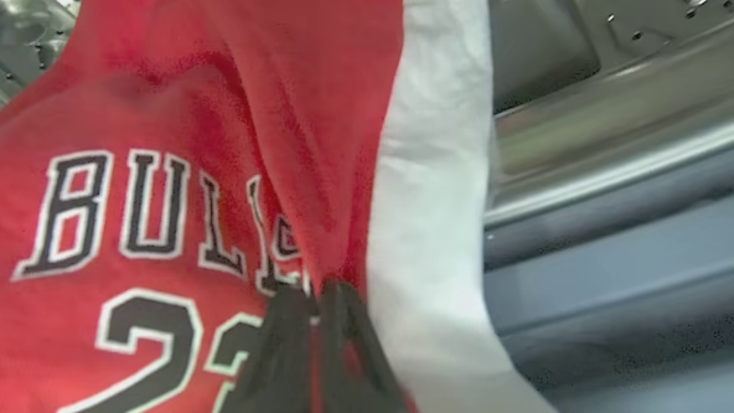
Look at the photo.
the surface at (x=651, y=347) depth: 9.7 cm.
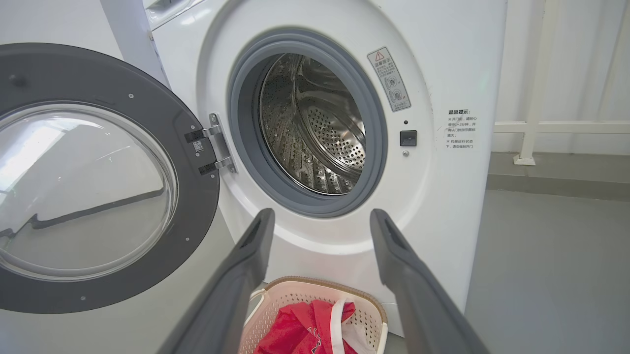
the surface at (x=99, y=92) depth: 39.0 cm.
